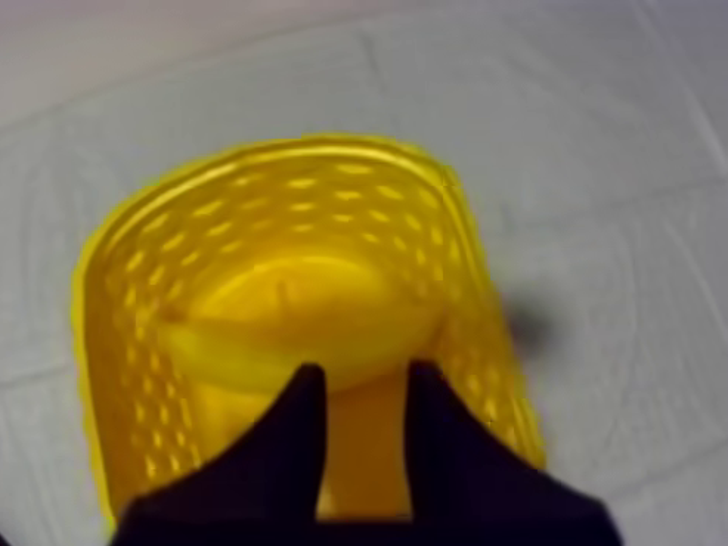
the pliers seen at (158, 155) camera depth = Not found
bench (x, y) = Not in this picture
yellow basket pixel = (112, 292)
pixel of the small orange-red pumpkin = Small orange-red pumpkin not found
